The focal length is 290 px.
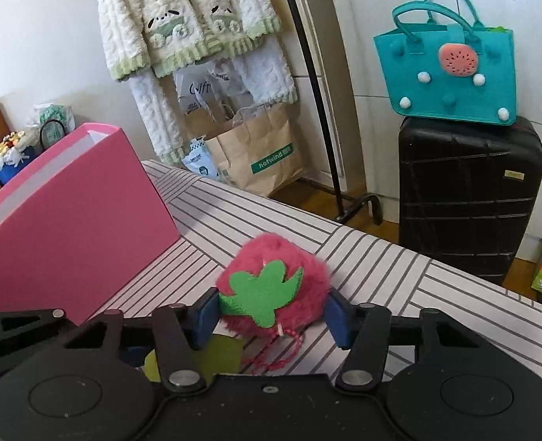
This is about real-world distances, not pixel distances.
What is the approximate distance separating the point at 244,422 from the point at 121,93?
1.548m

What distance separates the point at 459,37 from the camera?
0.387 metres

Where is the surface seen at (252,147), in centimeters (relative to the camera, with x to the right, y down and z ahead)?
(-6.5, -26.2, 102.6)

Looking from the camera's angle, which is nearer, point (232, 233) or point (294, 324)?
point (294, 324)

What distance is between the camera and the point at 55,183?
0.159m

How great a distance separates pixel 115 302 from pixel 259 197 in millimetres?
157

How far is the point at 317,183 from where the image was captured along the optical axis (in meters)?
1.294

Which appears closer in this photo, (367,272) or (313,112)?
(367,272)

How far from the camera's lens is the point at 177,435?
38 mm

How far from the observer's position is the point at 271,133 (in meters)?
1.049

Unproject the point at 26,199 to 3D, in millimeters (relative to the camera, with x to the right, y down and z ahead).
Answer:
(-165, -15, 146)

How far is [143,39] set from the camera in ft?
2.257

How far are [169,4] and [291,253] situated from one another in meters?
0.884

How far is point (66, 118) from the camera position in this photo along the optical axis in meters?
1.012

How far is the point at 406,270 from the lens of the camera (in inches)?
6.50

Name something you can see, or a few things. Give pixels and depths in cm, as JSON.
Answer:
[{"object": "plush strawberry", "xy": [273, 289], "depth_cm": 13.7}]

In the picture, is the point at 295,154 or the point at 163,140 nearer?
the point at 163,140

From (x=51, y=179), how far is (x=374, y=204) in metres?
1.044
